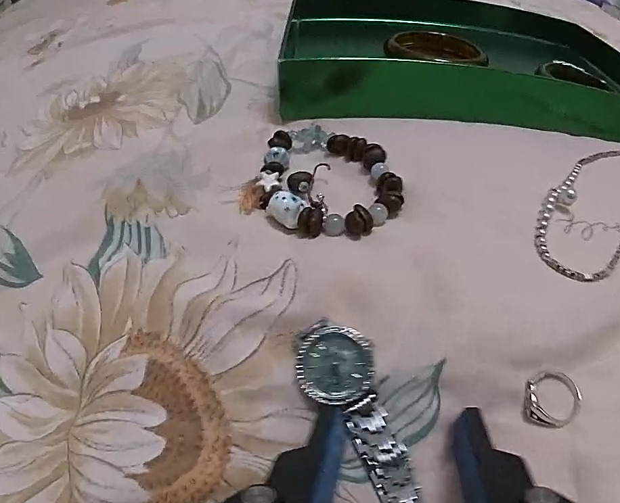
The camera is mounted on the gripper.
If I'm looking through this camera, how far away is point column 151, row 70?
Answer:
27.2 cm
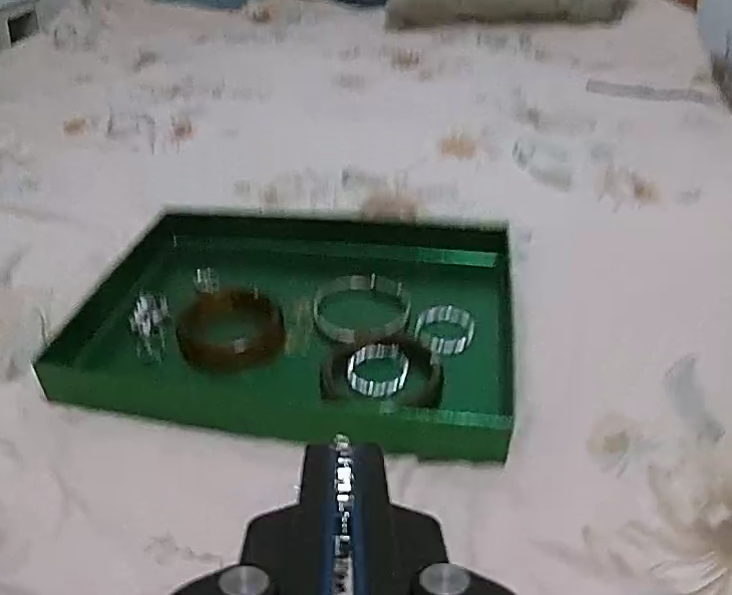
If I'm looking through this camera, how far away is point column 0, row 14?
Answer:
180.6 cm
